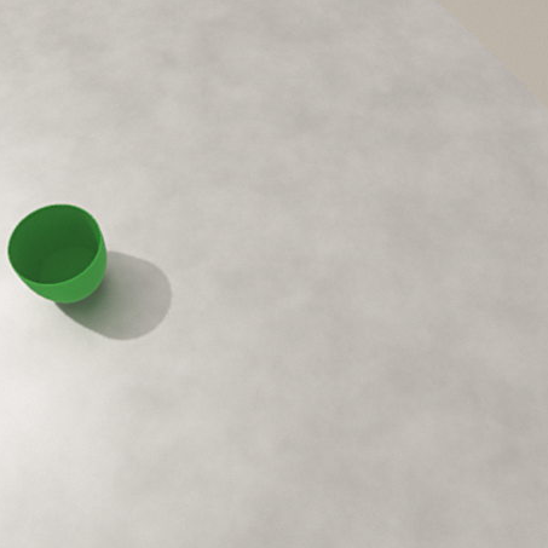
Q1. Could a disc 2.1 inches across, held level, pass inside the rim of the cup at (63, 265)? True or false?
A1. True.

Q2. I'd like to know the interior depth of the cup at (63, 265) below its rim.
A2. 2.4 inches.

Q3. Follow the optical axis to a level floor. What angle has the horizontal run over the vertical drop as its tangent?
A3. 25 degrees.

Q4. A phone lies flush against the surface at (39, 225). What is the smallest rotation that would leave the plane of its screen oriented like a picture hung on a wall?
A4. 4 degrees.

